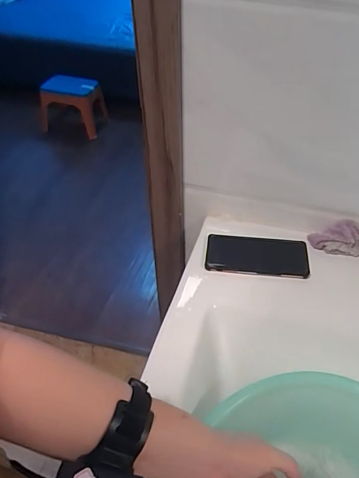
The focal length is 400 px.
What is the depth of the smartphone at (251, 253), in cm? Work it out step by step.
Edge pixels: (205, 252), (308, 260)
True span parallel to the image plane: about 17.2 cm
Apparent span = sqrt((308 - 205)^2 + (260 - 252)^2) = 103 px
Distance = focal length * true span / apparent span = 400 * 17.2 / 103 = 66.8 cm
